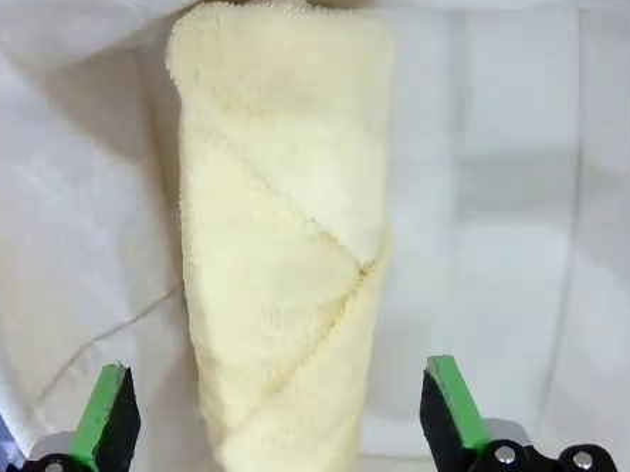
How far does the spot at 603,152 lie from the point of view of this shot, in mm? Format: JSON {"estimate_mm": 191}
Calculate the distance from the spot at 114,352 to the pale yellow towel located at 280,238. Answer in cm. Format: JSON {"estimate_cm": 8.8}
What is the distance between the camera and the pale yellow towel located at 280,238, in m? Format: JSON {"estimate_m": 0.173}
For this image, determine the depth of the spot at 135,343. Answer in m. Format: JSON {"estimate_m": 0.212}
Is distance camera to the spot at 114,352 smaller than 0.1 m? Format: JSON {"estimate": false}
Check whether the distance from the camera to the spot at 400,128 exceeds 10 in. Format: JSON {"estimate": false}
